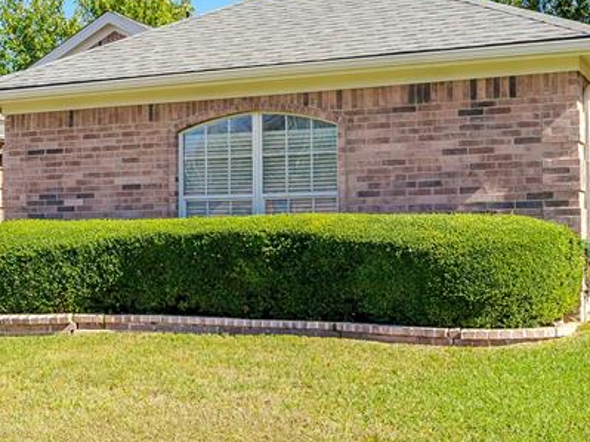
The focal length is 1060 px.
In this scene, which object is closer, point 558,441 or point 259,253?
point 558,441

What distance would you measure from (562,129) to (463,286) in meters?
2.46

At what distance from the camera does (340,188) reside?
12325 mm

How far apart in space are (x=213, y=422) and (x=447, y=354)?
8.50 ft

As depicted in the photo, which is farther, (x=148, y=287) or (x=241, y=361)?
(x=148, y=287)

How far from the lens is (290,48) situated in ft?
41.8

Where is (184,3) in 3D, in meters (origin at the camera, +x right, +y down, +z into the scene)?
(-4.21, -8.28, 39.85)

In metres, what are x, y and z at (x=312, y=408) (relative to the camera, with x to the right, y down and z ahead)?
(0.11, 1.35, 7.96)

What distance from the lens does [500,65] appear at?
37.9ft

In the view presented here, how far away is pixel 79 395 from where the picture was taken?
28.2 feet

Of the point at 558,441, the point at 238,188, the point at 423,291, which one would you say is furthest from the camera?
the point at 238,188

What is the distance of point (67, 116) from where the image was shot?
13.8 m

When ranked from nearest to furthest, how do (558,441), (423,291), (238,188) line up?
(558,441), (423,291), (238,188)

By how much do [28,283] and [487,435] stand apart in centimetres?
584

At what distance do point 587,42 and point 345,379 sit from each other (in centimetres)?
450

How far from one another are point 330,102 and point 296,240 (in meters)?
2.46

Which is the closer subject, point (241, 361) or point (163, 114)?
point (241, 361)

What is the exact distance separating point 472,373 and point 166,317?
11.6 ft

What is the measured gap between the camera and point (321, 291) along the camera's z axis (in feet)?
34.2

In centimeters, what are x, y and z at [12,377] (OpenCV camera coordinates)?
(-247, 137, 926)

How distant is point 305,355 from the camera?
9.46 m

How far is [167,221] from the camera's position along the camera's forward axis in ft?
37.5

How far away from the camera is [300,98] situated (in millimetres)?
12564
